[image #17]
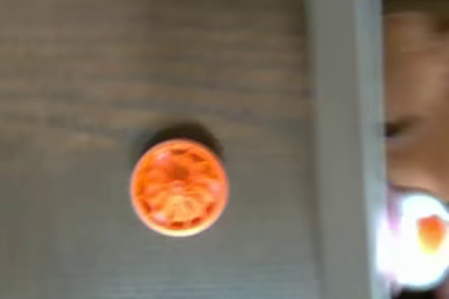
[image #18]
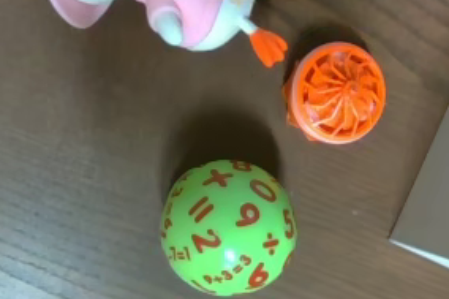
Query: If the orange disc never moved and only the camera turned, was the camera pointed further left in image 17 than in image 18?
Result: No
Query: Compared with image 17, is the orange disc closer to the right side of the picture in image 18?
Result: Yes
